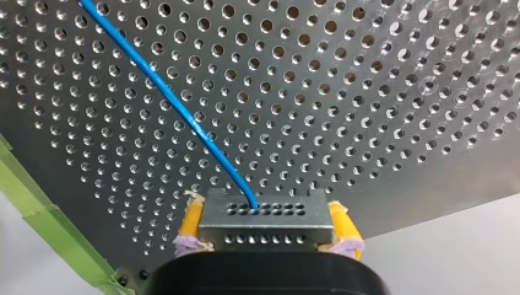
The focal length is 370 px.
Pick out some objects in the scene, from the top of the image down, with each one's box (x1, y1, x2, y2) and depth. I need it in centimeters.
1. perforated metal sheet: [0, 0, 520, 272], 28.7 cm
2. green tape: [0, 134, 135, 295], 36.2 cm

